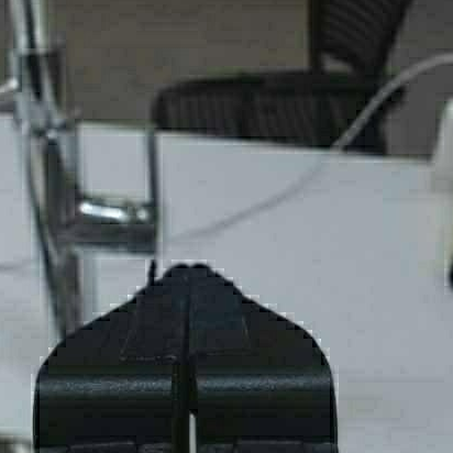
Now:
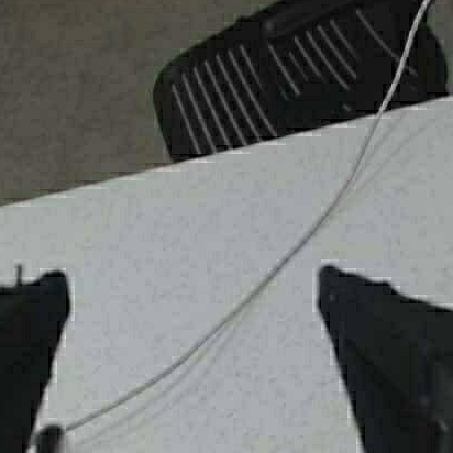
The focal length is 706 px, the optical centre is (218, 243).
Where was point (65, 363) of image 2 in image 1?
hidden
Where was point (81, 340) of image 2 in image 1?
hidden
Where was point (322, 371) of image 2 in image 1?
[254, 287]
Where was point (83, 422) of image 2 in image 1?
hidden
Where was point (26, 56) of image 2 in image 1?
hidden
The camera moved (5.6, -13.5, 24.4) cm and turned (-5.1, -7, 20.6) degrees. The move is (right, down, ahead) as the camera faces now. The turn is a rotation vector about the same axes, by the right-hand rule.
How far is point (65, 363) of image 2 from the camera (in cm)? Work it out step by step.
Match in image 1: hidden, so can't triangulate
Depth ≈ 55.4 cm
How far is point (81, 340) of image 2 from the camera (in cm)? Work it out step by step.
Match in image 1: hidden, so can't triangulate
Depth ≈ 56.4 cm
